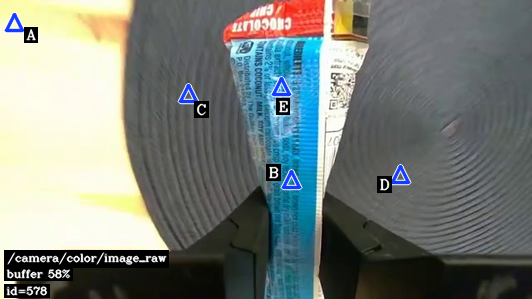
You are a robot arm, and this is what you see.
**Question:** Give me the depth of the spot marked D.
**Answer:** 17.7 centimeters

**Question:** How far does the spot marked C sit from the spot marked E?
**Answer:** 9.2 centimeters

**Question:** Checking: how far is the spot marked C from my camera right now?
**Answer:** 14.7 centimeters

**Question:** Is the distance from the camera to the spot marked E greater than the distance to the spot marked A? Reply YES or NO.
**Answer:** NO

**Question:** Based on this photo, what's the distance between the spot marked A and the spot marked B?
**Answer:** 15.7 centimeters

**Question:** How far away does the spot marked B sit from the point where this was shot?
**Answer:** 7.3 centimeters

